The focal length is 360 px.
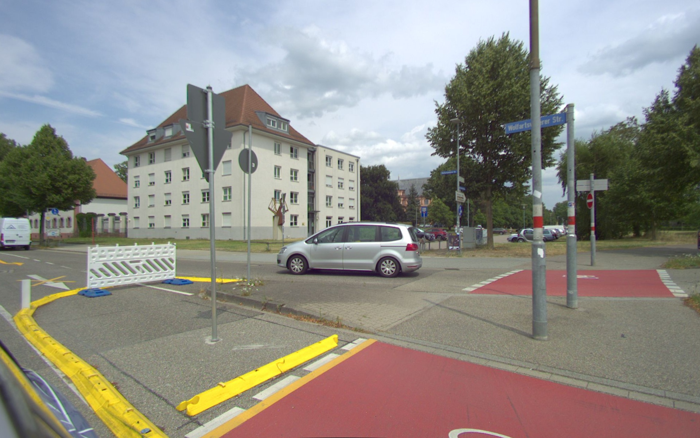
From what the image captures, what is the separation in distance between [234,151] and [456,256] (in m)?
27.4

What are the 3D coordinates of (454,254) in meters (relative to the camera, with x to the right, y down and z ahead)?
(5.81, 1.91, 19.14)

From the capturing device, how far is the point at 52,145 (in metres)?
34.2

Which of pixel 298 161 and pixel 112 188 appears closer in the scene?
pixel 298 161

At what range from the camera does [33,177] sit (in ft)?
107

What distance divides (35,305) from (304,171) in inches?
1551

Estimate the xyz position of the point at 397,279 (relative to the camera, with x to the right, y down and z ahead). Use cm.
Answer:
(154, 173, 1046)

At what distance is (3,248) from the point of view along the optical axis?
92.5 ft

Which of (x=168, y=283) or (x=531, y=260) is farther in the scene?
(x=531, y=260)

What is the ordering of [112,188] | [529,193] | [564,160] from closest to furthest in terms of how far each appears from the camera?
[529,193] → [564,160] → [112,188]

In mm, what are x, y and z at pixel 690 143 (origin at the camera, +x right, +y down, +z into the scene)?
(15815, -3270, 16618)

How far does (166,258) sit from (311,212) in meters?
37.0

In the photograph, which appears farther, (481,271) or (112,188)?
(112,188)

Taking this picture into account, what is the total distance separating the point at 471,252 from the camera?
2111 cm

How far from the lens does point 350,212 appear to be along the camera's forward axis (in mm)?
54466

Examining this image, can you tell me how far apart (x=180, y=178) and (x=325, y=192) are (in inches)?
711

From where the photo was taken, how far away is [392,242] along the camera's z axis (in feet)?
35.8

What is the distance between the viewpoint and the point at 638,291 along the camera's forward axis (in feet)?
26.5

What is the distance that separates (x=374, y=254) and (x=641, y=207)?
1169 inches

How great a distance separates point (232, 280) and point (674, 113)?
22244mm

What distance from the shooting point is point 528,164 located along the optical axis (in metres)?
19.4

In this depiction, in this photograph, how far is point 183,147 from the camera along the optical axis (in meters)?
43.5

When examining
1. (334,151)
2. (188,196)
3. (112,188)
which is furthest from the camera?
(112,188)
